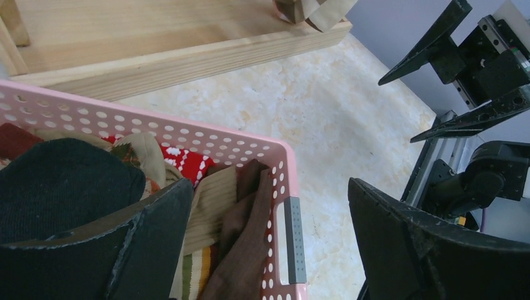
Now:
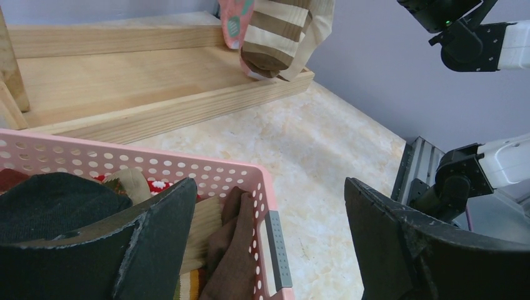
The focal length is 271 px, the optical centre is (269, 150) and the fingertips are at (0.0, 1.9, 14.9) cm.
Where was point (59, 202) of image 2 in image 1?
[66, 178]
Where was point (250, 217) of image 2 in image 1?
[268, 198]
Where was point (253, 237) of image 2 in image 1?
[269, 217]
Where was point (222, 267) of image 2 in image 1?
[235, 251]
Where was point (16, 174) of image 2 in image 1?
[18, 130]
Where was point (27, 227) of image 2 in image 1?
[31, 212]
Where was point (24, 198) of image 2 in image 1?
[28, 169]
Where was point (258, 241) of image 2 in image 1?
[273, 222]
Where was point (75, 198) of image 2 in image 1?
[84, 172]
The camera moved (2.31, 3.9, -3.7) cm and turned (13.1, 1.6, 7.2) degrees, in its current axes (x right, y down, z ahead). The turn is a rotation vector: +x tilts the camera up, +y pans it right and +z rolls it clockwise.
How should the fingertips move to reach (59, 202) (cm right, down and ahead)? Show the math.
Match in image 1: (66, 178)
Lens distortion: small
Without the rotation = (66, 178) rotated by (-13.1, -1.6, -7.2) degrees = (50, 273)
Parallax in y = 273 − 202 = 71 px
Pixels from centre = 273 − 150 = 123 px
Depth = (focal length × move down − pixels from centre × move ahead) ÷ parallax = (271 × 3.9 − 123 × (-3.7)) ÷ 71 = (1056.9 − (-455.1)) ÷ 71 = 1512 ÷ 71 = 21.3 cm
Right of the camera ≈ -16.7 cm
Down from the camera ≈ 4.2 cm
Offset = (right, down, depth) − fingertips = (-16.7, 4.2, 21.3) − (0.0, 1.9, 14.9) = (-16.7, 2.3, 6.4) cm
If I closed now, would that point be between the fingertips? no
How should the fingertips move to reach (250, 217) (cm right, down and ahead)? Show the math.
Match in image 1: (268, 198)
Lens distortion: small
Without the rotation = (268, 198) rotated by (-13.1, -1.6, -7.2) degrees = (271, 266)
Parallax in y = 266 − 217 = 49 px
Pixels from centre = 266 − 150 = 116 px
Depth = (focal length × move down − pixels from centre × move ahead) ÷ parallax = (271 × 3.9 − 116 × (-3.7)) ÷ 49 = (1056.9 − (-429.2)) ÷ 49 = 1486.1 ÷ 49 = 30.3 cm
Right of the camera = (x − centre x) × depth ÷ focal length = (250 − 269) × 30.3 ÷ 271 = -2.1 cm
Down from the camera = (y − centre y) × depth ÷ focal length = (217 − 150) × 30.3 ÷ 271 = 7.5 cm
Offset = (right, down, depth) − fingertips = (-2.1, 7.5, 30.3) − (0.0, 1.9, 14.9) = (-2.1, 5.6, 15.4) cm
If I closed now, would that point be between the fingertips? no
